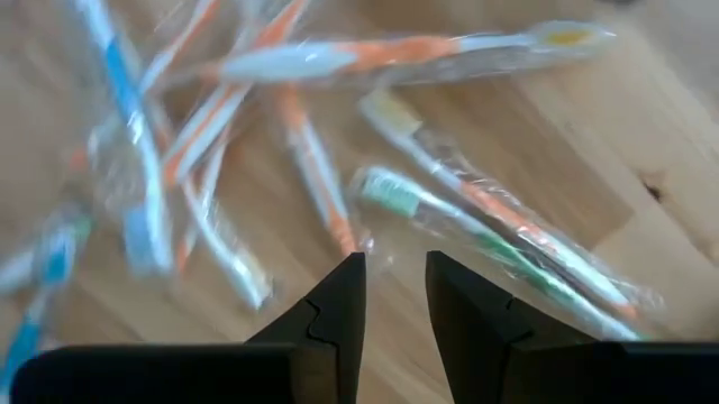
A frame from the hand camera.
Question: Teleop check — nudging the hand 10 cm forward, would it still be short of the toothbrush near (385, 186)?
Answer: nope

